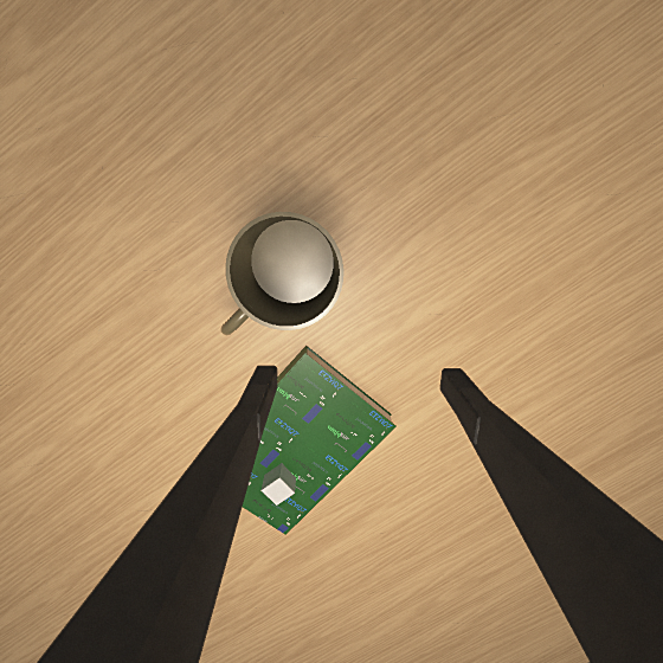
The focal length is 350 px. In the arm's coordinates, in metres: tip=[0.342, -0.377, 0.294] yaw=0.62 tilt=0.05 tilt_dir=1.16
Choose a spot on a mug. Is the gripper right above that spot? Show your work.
Mug: pixel (282, 272)
Where the gripper would land: (334, 294)
Error right in the image ≈ -0.051 m
Error up in the image ≈ 0.022 m
Image right, in the arm's axes = (cos(yaw), sin(yaw)) = (cos(0.62), sin(0.62)) = (0.814, 0.581)
Image up, in the arm's axes = (-sin(yaw), cos(yaw)) = (-0.581, 0.814)
Move = error right × image right + error up × image up = -0.051 × (0.814, 0.581) + 0.022 × (-0.581, 0.814) = (-0.054, -0.012) m
Target = tip + move = (0.342, -0.377) + (-0.054, -0.012) = (0.288, -0.389) m
Length of the move = √((-0.054)² + (-0.012)²) = 0.055 m
Lined up (within 0.02 m)? 0.055 ≥ 0.02, so no
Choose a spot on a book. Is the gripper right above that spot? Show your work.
Book: pixel (313, 437)
Where the gripper would land: (334, 294)
Error right in the image ≈ -0.021 m
Error up in the image ≈ -0.145 m
Image right, in the arm's axes = (cos(yaw), sin(yaw)) = (cos(0.62), sin(0.62)) = (0.814, 0.581)
Image up, in the arm's axes = (-sin(yaw), cos(yaw)) = (-0.581, 0.814)
Move = error right × image right + error up × image up = -0.021 × (0.814, 0.581) + (-0.145) × (-0.581, 0.814) = (0.067, -0.130) m
Target = tip + move = (0.342, -0.377) + (0.067, -0.130) = (0.409, -0.507) m
Length of the move = √(0.067² + (-0.130)²) = 0.146 m
Lined up (within 0.02 m)? 0.146 ≥ 0.02, so no
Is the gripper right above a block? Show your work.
Block: pixel (278, 484)
Where the gripper would land: (334, 294)
Error right in the image ≈ -0.056 m
Error up in the image ≈ -0.183 m
Image right, in the arm's axes = (cos(yaw), sin(yaw)) = (cos(0.62), sin(0.62)) = (0.814, 0.581)
Image up, in the arm's axes = (-sin(yaw), cos(yaw)) = (-0.581, 0.814)
Move = error right × image right + error up × image up = -0.056 × (0.814, 0.581) + (-0.183) × (-0.581, 0.814) = (0.061, -0.181) m
Target = tip + move = (0.342, -0.377) + (0.061, -0.181) = (0.403, -0.558) m
Length of the move = √(0.061² + (-0.181)²) = 0.191 m
Lined up (within 0.02 m)? 0.191 ≥ 0.02, so no
